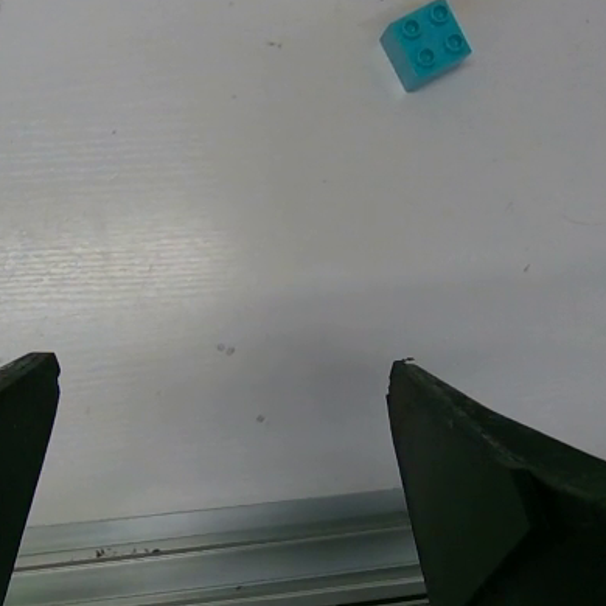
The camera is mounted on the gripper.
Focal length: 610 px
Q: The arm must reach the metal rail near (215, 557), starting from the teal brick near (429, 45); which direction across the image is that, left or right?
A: Left.
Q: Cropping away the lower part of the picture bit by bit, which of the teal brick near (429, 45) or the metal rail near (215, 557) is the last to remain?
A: The teal brick.
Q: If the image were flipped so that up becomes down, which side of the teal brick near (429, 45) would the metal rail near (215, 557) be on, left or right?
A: Left.
